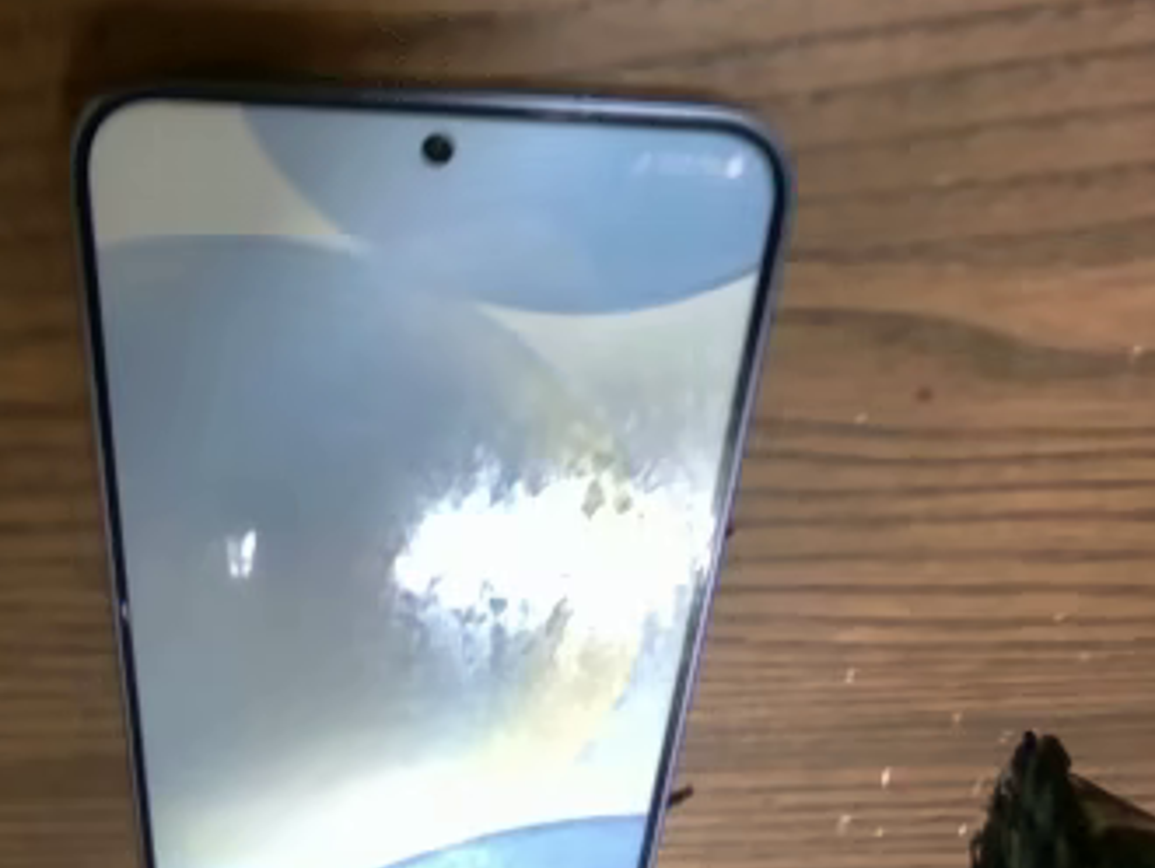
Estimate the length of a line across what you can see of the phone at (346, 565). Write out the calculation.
True span ≈ 7.7 cm
Edge pixels: (113, 565), (715, 565)
Span in the image = 715 − 113 = 602 px
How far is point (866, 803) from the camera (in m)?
0.176
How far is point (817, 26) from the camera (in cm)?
11.9
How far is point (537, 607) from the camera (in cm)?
14.8
